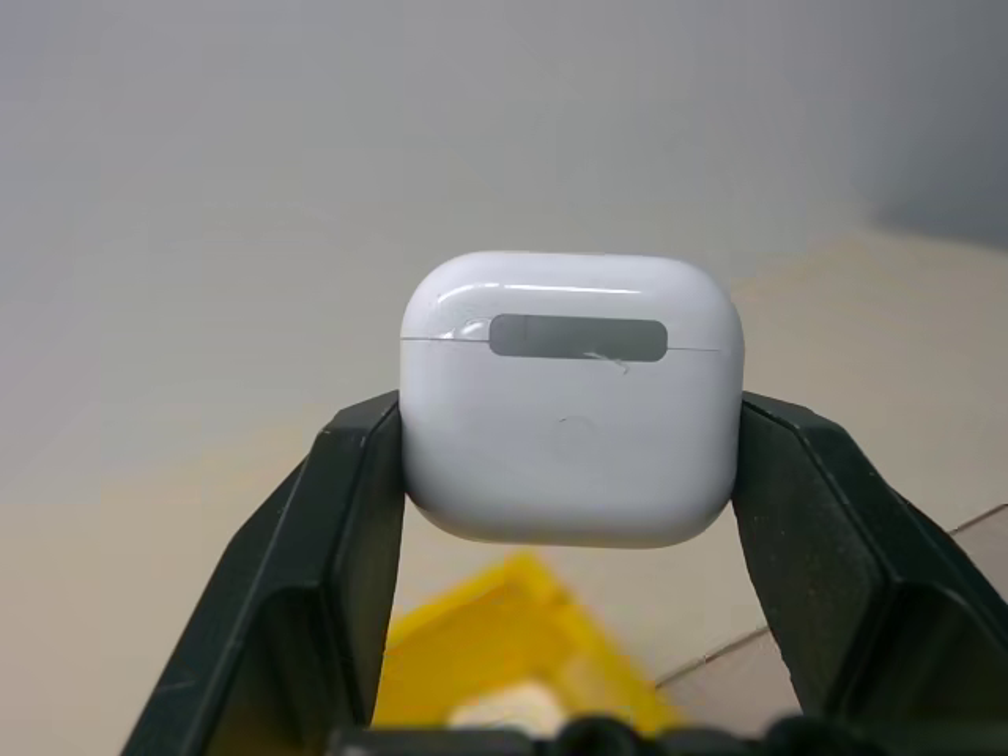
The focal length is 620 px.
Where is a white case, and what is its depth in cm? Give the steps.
Pixel: (596, 440)
Edges: (400, 393), (739, 405)
Size in the image = sqrt((739 - 400)**2 + (405 - 393)**2) = 339 px
True size ~ 4.9 cm
Depth = focal length * true size / size in the image = 620 * 4.9 / 339 = 9.0 cm
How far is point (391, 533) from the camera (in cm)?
8.6
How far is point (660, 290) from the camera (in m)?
0.088
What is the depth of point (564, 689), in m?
0.240
